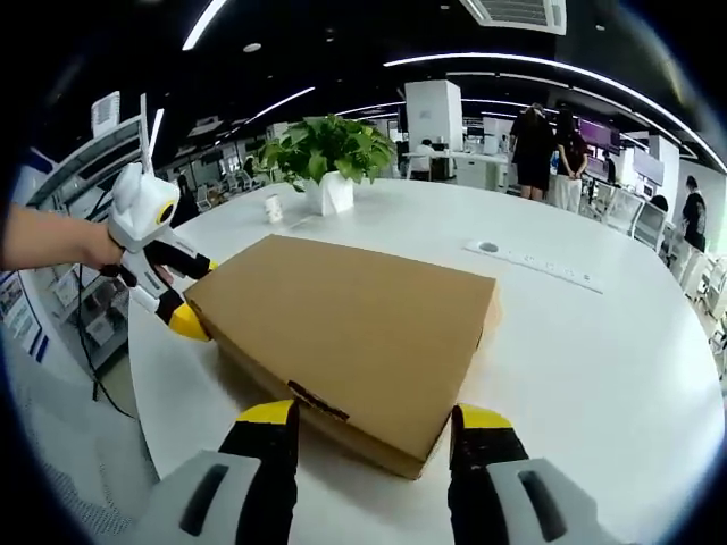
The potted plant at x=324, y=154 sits 533 millimetres from the camera.
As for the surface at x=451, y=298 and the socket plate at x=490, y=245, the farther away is the socket plate at x=490, y=245.
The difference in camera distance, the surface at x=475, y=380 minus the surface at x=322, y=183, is -392 millimetres.
